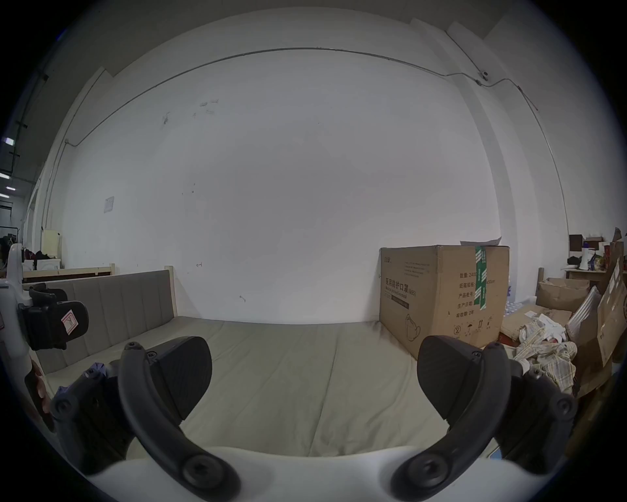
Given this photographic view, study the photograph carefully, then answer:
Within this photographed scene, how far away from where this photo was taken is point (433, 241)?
3.961ft

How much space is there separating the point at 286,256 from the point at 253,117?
1.150m

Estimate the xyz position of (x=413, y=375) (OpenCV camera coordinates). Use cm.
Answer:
(38.0, 47.2, 53.4)

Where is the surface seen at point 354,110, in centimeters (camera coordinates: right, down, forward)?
(33.4, -114.0, 120.6)

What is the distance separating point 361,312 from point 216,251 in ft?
3.580

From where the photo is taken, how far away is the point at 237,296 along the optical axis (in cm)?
117.8

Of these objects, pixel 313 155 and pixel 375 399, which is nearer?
pixel 375 399

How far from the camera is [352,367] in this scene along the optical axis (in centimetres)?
64.9

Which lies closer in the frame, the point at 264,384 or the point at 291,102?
the point at 264,384

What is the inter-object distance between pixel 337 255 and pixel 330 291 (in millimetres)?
236

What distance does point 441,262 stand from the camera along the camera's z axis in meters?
0.592

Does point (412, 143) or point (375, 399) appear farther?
point (412, 143)

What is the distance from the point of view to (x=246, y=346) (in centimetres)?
81.0

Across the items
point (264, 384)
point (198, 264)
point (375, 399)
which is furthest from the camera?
point (198, 264)

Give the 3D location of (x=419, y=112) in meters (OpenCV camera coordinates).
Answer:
(0.980, -1.275, 1.209)

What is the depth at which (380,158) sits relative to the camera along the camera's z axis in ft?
3.957

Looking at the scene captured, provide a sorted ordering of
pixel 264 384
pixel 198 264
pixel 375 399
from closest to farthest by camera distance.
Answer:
1. pixel 375 399
2. pixel 264 384
3. pixel 198 264

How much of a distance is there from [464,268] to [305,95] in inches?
65.21

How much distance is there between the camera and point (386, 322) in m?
1.050

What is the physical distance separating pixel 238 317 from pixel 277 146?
124.7 cm

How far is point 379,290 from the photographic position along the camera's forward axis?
1202mm

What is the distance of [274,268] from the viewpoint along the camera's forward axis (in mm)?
1188

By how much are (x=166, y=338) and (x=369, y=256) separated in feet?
4.459
